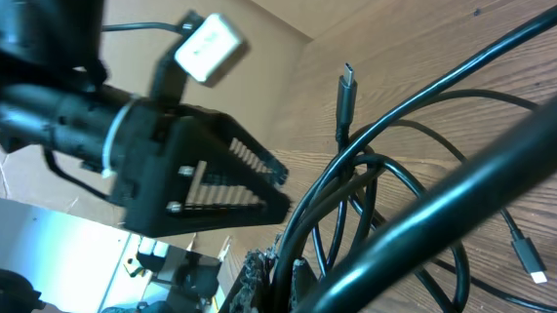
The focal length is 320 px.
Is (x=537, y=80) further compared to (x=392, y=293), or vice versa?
(x=392, y=293)

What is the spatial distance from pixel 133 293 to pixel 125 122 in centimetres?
387.7

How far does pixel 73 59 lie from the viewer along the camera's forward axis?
0.20 meters

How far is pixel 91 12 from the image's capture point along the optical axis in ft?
0.62

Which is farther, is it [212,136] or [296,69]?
[296,69]

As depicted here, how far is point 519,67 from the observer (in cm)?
32.3

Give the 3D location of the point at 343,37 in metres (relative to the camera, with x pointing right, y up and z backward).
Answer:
(0.165, 0.299, -0.788)

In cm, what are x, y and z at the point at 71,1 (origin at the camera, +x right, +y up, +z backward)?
(-11.5, 8.7, -17.8)

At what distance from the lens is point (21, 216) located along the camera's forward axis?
318.4cm

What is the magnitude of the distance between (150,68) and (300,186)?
57.8 cm

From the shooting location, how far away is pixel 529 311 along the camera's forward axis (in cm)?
24.1

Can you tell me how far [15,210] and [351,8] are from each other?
3768 millimetres

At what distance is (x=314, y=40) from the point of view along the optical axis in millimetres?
985

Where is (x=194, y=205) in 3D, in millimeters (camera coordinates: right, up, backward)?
(-46, -27, -175)

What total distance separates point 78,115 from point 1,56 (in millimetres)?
56

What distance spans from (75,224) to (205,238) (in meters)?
3.04

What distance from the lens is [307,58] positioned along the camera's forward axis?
0.97 m

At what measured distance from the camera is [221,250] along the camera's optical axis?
1002 millimetres

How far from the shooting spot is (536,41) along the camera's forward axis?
317mm

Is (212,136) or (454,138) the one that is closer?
(212,136)

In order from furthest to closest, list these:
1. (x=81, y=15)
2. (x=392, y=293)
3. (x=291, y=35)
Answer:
(x=291, y=35) → (x=392, y=293) → (x=81, y=15)

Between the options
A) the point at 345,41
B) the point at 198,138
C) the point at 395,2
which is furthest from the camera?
the point at 345,41

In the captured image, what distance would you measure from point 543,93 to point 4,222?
4.14 metres
